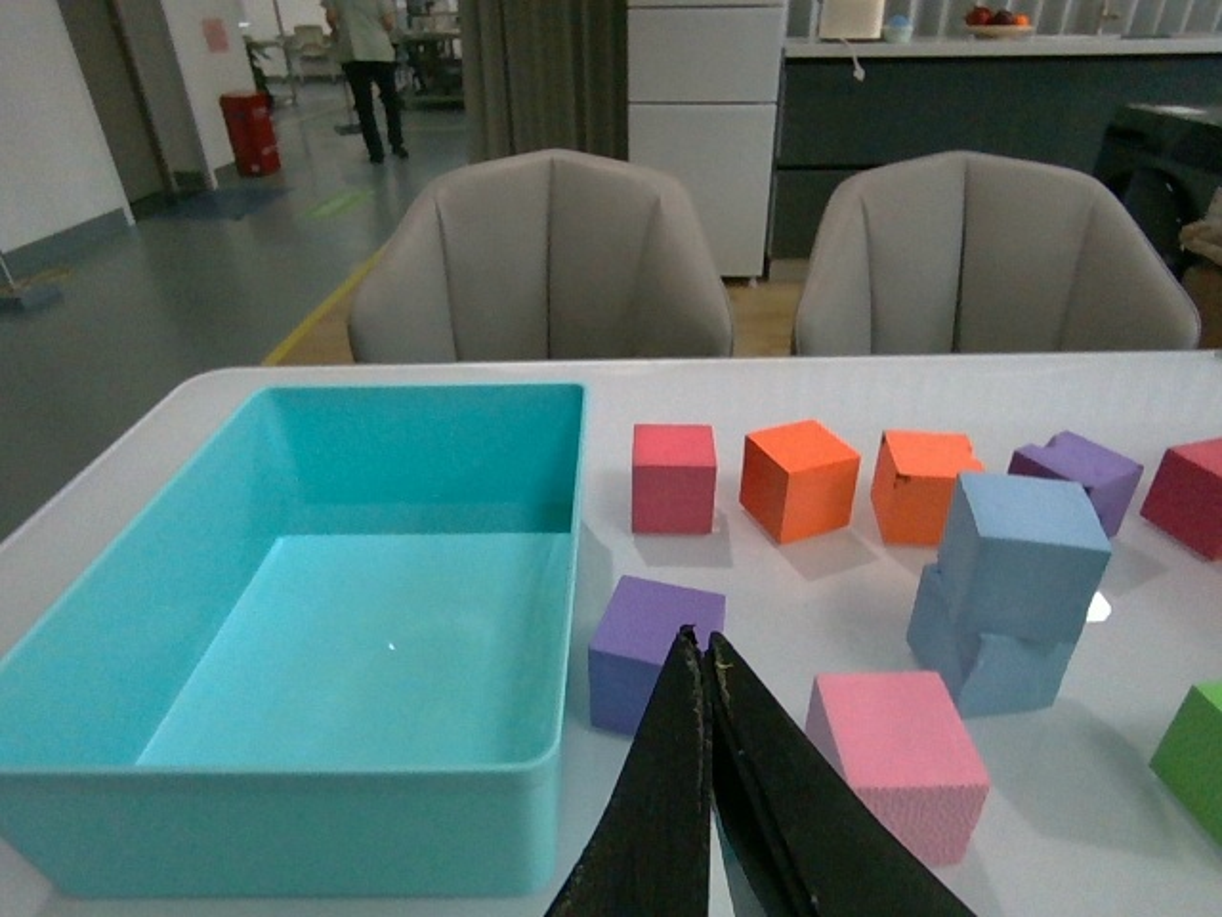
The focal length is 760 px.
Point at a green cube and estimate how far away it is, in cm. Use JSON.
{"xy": [1186, 763], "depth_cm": 35.7}
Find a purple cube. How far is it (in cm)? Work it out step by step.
Pixel: (646, 612)
Edge pixels: (612, 730), (678, 588)
Span in the image = sqrt((678 - 612)^2 + (730 - 588)^2) = 157 px
Physical span ≈ 8.2 cm
Depth = focal length * physical span / span in the image = 760 * 8.2 / 157 = 39.7 cm
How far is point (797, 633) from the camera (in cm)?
47.1
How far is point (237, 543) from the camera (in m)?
0.497
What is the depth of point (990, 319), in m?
0.973
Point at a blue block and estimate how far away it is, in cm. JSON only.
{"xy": [1024, 553], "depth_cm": 35.6}
